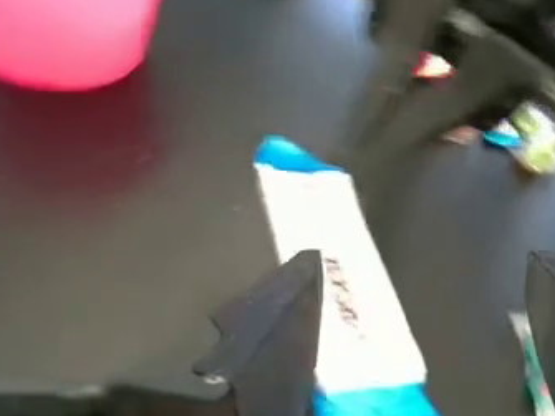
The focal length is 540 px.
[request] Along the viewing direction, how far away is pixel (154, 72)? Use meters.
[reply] It's about 0.395 meters away.
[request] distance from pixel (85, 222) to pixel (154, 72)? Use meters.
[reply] Best guess: 0.140 meters.
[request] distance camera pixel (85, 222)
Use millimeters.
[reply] That's 304 millimeters.
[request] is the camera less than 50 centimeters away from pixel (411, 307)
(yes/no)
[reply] Yes.
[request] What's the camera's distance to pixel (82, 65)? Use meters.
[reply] Estimated at 0.350 meters.
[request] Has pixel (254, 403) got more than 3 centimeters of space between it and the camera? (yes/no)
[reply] Yes.
